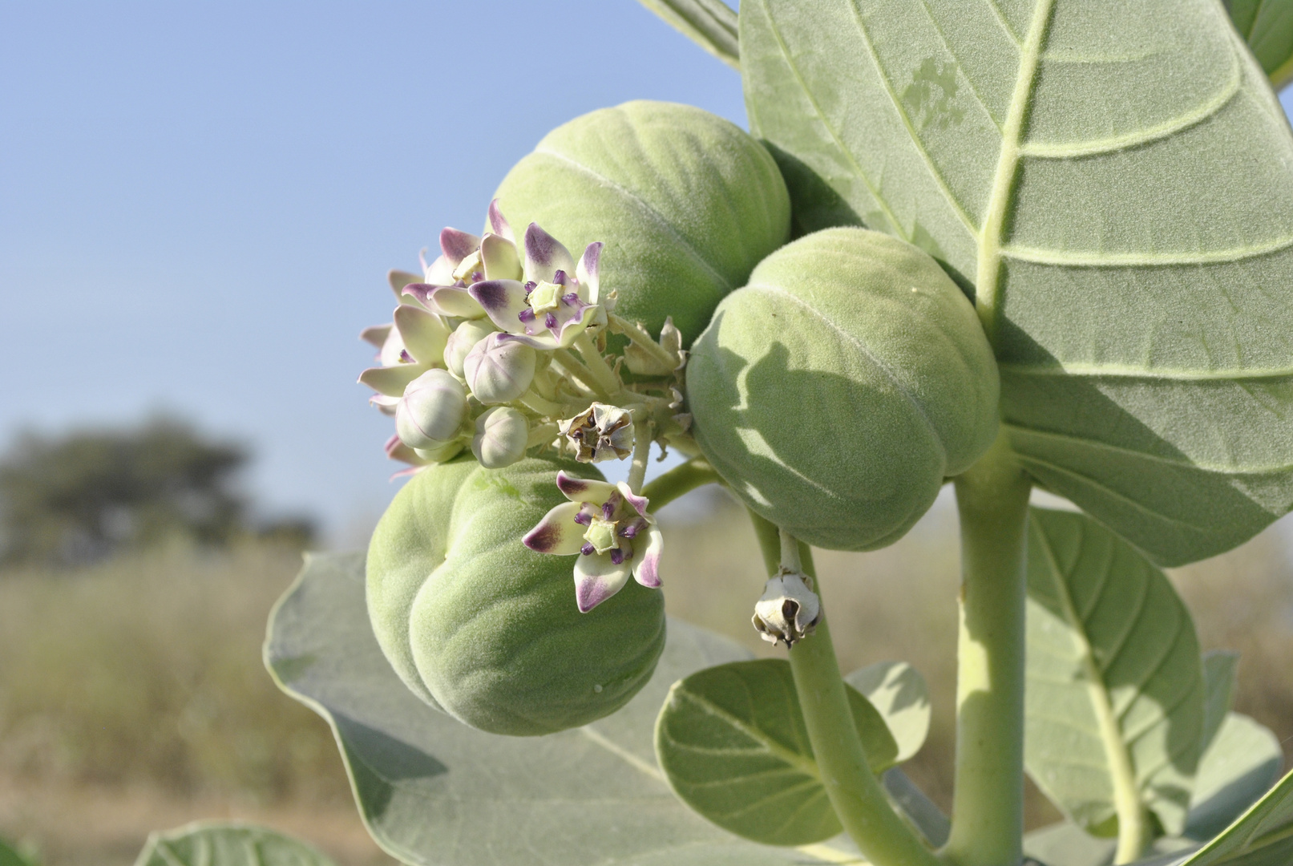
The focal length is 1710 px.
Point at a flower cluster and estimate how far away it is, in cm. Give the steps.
Position in the image: (534, 386)
Edge pixels: (434, 263), (658, 584)
Apparent size = √((658 − 434)² + (584 − 263)²) = 391 px
Physical size ≈ 8.9 cm
Depth = focal length × physical size ÷ apparent size = 1710 × 8.9 ÷ 391 = 38.9 cm
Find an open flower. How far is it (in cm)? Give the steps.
Position in the image: (600, 538)
Edge pixels: (558, 487), (657, 586)
Apparent size = √((657 − 558)² + (586 − 487)²) = 140 px
Physical size ≈ 3.1 cm
Depth = focal length × physical size ÷ apparent size = 1710 × 3.1 ÷ 140 = 37.9 cm
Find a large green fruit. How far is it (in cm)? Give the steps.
Position in the image: (845, 386)
Edge pixels: (798, 536), (888, 236)
Apparent size = √((888 − 798)² + (536 − 236)²) = 313 px
Physical size ≈ 7.0 cm
Depth = focal length × physical size ÷ apparent size = 1710 × 7.0 ÷ 313 = 38.2 cm
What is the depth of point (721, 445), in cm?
38.7
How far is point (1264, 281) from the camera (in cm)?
39.2
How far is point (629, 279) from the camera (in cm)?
41.3
